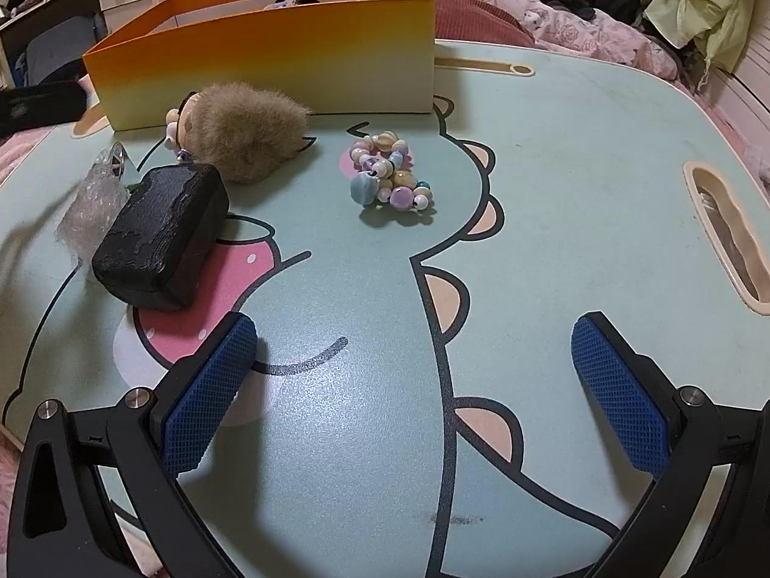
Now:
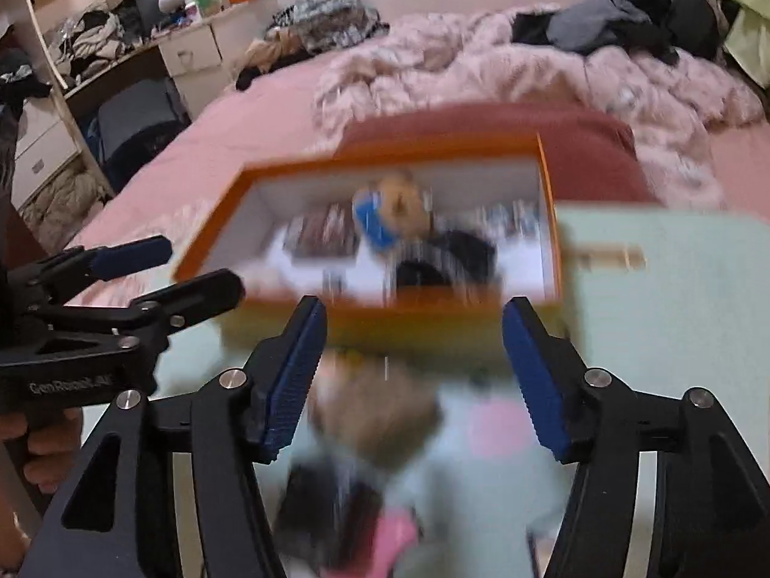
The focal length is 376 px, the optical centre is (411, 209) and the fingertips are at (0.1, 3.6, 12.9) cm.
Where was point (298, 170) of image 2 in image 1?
out of view
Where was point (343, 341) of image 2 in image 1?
[225, 78]
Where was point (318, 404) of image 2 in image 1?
[188, 114]
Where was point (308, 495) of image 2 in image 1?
[152, 188]
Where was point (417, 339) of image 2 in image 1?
[299, 74]
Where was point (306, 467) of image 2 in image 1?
[160, 167]
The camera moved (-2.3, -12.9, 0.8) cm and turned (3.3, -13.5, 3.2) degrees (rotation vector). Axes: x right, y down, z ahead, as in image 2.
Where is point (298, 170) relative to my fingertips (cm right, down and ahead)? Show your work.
Match in image 1: out of view, so can't triangulate
Depth by eye ≈ 29.2 cm
Right of the camera ≈ -9.1 cm
Down from the camera ≈ -3.1 cm
Offset = (right, down, depth) - fingertips = (-9.1, -3.1, 29.2) - (0.1, 3.6, 12.9) = (-9.2, -6.7, 16.3) cm
Is that point where the fingertips would close? no
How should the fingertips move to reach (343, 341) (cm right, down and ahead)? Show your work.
Match in image 1: (225, 78)
Lens distortion: too large to triangulate
Depth by eye ≈ 20.5 cm
Right of the camera ≈ -3.9 cm
Down from the camera ≈ 7.6 cm
Offset = (right, down, depth) - fingertips = (-3.9, 7.6, 20.5) - (0.1, 3.6, 12.9) = (-4.0, 4.0, 7.6) cm
Is that point where the fingertips would close? no
